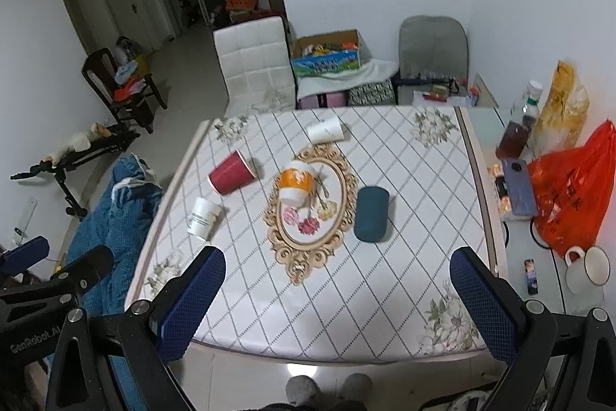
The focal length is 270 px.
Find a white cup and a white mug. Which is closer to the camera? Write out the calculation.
White cup: at (330, 131), depth ≈ 71.5 cm
White mug: at (201, 220), depth ≈ 56.8 cm
Comparison: 56.8 < 71.5
Closer: white mug
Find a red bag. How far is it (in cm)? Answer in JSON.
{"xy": [564, 208], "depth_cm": 42.5}
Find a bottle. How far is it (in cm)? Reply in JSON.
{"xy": [523, 121], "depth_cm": 54.9}
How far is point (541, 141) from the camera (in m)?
0.599
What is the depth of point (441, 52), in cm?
129.3
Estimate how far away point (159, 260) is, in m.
0.557
